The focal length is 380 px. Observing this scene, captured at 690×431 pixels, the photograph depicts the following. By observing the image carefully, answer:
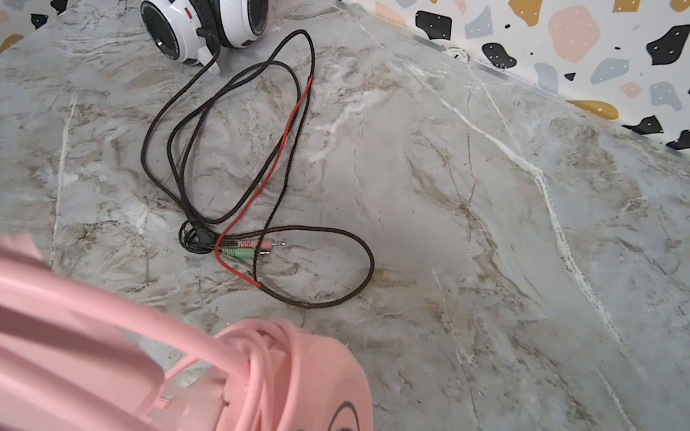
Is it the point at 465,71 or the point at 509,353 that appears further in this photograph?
the point at 465,71

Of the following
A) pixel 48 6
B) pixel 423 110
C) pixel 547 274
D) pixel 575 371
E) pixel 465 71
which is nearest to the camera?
pixel 575 371

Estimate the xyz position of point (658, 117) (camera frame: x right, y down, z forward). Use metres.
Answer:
(0.375, -0.109, 0.485)

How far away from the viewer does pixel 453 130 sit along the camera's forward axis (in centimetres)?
47.2

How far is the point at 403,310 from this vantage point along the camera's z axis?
0.358 m

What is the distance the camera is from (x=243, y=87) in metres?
0.498

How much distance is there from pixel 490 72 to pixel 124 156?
0.480 m

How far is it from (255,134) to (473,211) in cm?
26.5

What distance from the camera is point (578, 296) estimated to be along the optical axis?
372 mm

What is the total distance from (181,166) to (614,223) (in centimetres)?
47.0

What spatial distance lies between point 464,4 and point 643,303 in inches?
15.46

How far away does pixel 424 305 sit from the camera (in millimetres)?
362

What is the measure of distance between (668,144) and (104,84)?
0.723 m

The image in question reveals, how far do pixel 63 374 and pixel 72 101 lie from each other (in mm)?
513

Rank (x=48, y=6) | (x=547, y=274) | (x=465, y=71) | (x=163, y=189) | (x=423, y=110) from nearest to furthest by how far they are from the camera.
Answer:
(x=547, y=274) < (x=163, y=189) < (x=423, y=110) < (x=465, y=71) < (x=48, y=6)

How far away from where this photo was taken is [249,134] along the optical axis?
1.507ft

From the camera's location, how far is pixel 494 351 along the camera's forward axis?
1.125 ft

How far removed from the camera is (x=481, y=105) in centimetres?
49.5

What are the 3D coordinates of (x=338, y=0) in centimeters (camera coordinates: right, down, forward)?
(-1.2, -32.3, 62.9)

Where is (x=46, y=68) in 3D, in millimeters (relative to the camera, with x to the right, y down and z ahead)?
(-410, -188, 505)

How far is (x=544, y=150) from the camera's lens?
462mm

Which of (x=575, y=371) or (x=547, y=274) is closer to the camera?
(x=575, y=371)

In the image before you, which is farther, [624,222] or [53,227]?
[624,222]
